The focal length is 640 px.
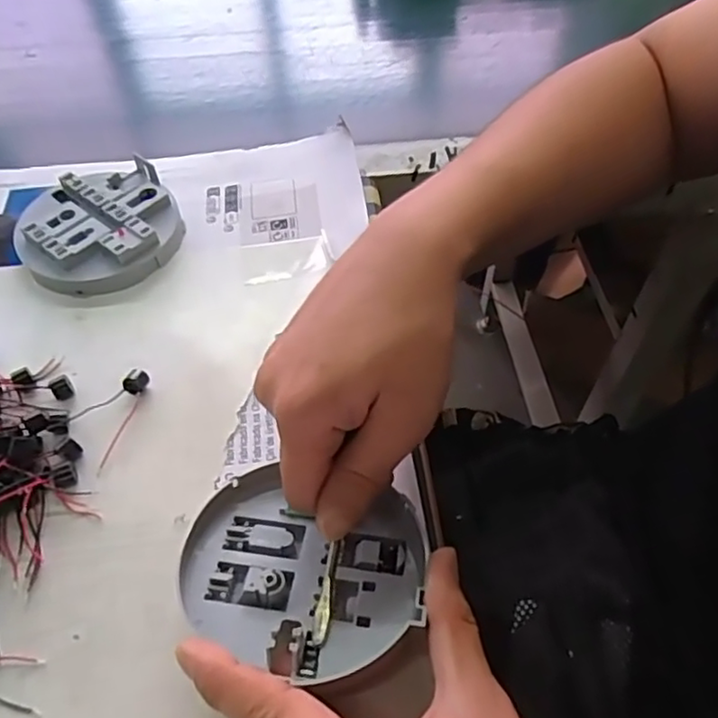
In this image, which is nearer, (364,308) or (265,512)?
(364,308)

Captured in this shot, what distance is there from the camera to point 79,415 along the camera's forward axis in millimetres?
341

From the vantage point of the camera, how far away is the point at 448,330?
0.845 feet

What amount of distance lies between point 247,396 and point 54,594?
0.431ft

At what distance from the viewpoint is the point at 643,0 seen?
89.9 centimetres

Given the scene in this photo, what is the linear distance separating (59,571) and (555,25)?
935 mm

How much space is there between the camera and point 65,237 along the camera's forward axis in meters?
0.40

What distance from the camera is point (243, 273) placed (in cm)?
41.3

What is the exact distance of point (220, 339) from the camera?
37.9 centimetres

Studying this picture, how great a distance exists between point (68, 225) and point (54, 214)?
0.02 meters

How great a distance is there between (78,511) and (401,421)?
17.5 cm

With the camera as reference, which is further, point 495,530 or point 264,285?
point 495,530

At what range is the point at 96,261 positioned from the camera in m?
0.39

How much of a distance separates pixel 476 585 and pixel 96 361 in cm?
27.3

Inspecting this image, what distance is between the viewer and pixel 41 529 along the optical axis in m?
0.31

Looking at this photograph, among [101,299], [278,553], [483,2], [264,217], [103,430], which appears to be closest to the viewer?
[278,553]

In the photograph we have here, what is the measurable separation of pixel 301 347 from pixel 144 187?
0.24m

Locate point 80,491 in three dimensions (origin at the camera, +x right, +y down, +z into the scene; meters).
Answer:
(-0.141, 0.067, 0.323)

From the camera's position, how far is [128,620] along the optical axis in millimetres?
285

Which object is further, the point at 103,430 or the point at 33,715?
the point at 103,430

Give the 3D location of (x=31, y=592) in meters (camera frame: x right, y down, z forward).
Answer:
(-0.151, 0.107, 0.293)

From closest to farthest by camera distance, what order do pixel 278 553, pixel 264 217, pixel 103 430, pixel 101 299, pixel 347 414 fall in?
pixel 347 414, pixel 278 553, pixel 103 430, pixel 101 299, pixel 264 217

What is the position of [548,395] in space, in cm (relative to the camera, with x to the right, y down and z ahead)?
(32.1, 6.2, 108.0)
